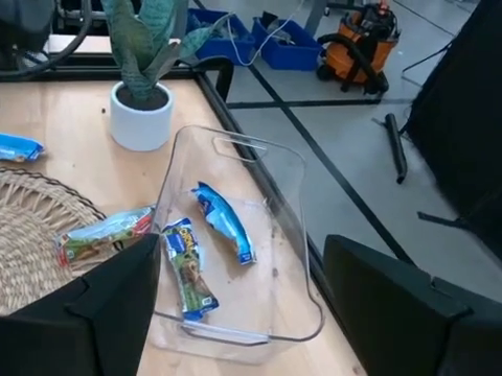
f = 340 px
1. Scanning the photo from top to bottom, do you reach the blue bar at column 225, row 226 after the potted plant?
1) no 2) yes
2
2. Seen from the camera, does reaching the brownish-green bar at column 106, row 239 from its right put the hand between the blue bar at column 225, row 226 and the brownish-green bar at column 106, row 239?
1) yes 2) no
1
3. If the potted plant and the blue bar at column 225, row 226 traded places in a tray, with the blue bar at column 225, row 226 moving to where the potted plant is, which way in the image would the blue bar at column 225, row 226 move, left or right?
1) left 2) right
1
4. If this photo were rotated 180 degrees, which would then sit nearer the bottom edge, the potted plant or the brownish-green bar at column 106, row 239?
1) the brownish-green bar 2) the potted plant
2
